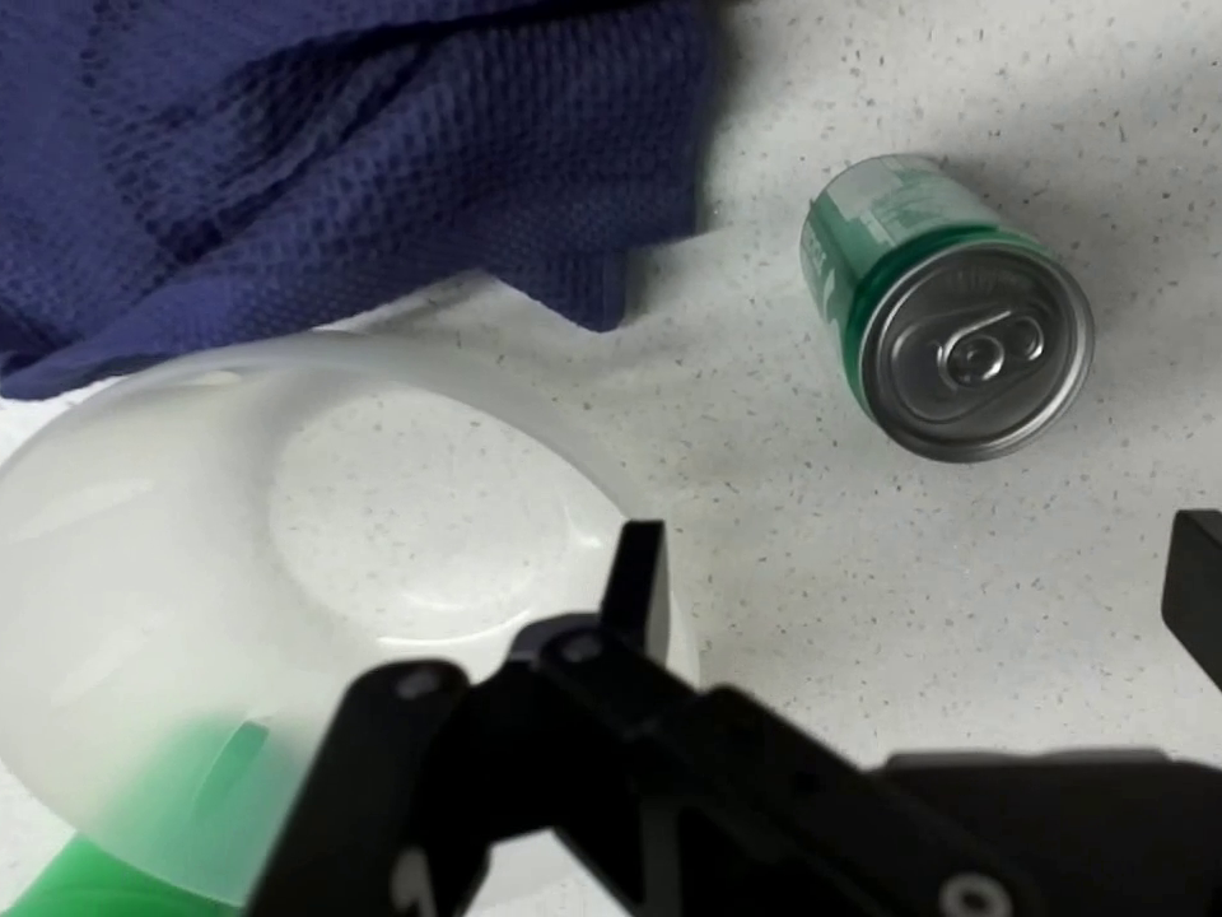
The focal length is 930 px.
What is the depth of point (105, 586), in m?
0.293
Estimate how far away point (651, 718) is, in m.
0.095
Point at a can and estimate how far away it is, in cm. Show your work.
Pixel: (952, 303)
Opposite edges: (854, 395), (1013, 226)
Size in pixels = sqrt((1013 - 854)**2 + (395 - 226)**2) = 232 px
Real size ~ 5.0 cm
Depth = focal length * real size / size in pixels = 930 * 5.0 / 232 = 20.0 cm
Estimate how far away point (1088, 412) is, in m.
0.339
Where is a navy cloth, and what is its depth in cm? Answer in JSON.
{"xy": [217, 167], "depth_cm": 22.7}
